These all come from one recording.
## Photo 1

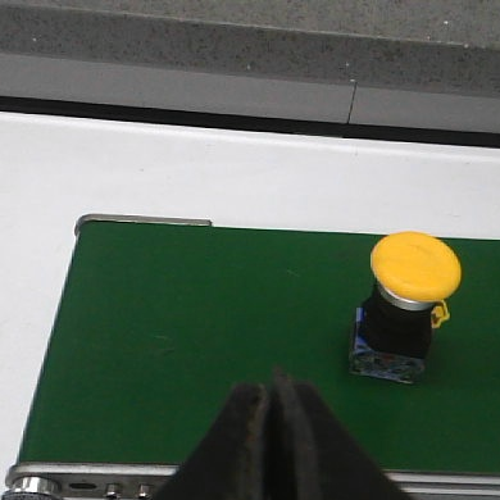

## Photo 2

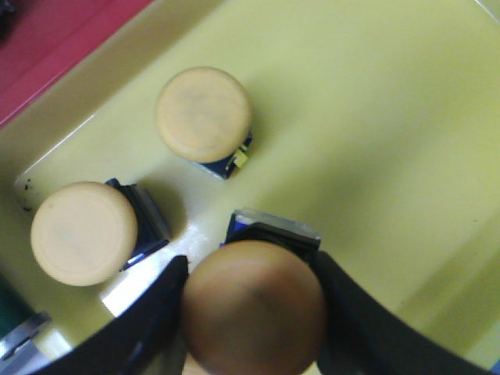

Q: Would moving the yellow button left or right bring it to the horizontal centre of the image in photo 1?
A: left
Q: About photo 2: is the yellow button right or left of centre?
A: left
